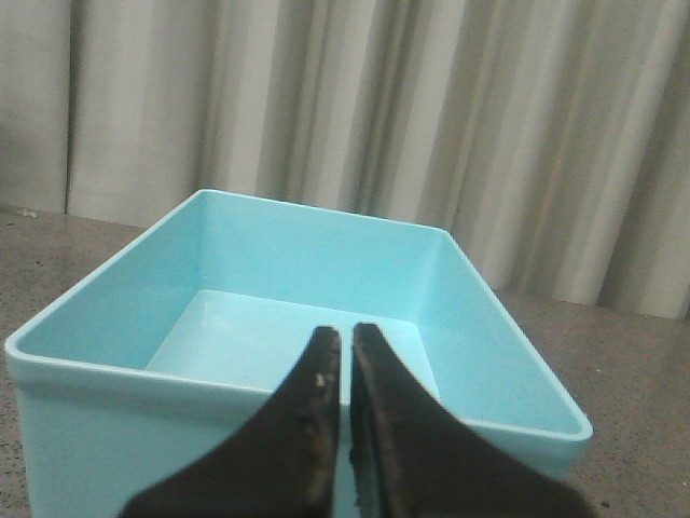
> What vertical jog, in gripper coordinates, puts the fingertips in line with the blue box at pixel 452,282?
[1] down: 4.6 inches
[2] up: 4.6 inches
1
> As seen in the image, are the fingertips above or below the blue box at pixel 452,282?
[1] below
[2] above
1
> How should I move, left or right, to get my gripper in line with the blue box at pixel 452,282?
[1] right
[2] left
1
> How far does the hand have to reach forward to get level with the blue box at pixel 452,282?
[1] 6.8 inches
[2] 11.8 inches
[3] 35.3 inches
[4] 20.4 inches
2
